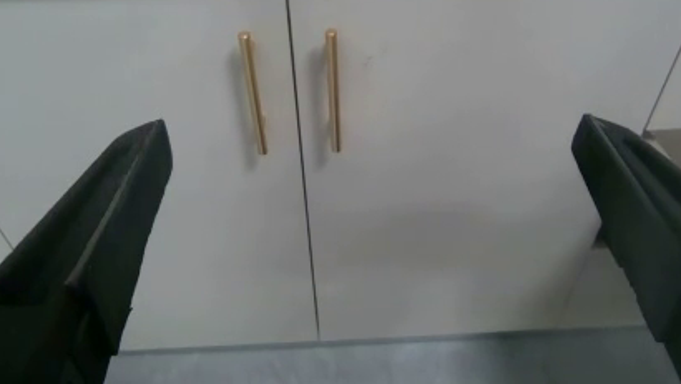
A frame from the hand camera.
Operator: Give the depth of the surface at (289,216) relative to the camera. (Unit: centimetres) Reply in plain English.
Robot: In this image, the depth of the surface at (289,216) is roughly 69 cm.
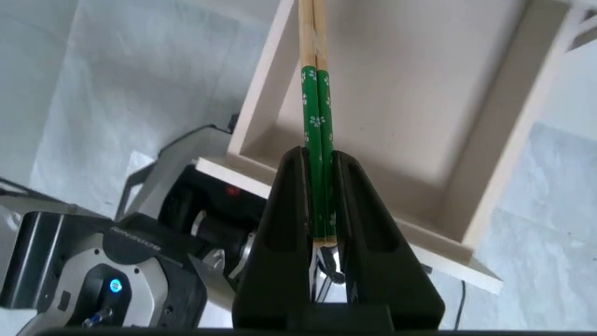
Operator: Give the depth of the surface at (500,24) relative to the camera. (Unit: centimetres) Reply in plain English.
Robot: In this image, the depth of the surface at (500,24) is roughly 49 cm.
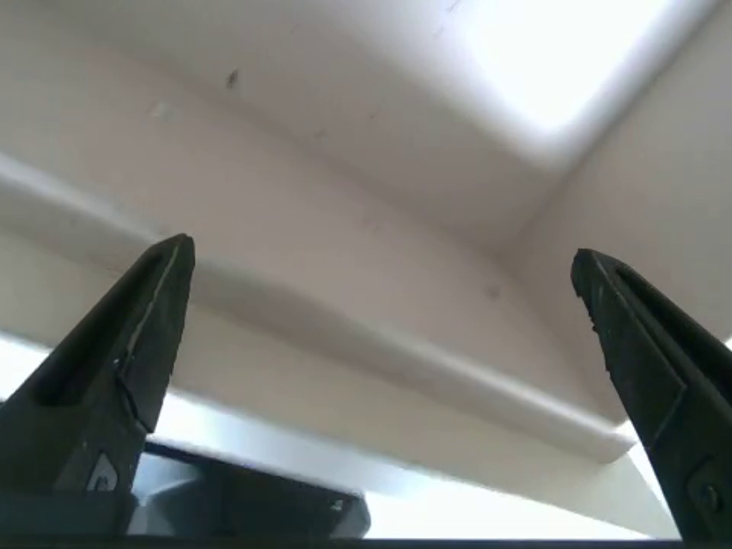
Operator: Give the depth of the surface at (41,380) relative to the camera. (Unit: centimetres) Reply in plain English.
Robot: In this image, the depth of the surface at (41,380) is roughly 8 cm.
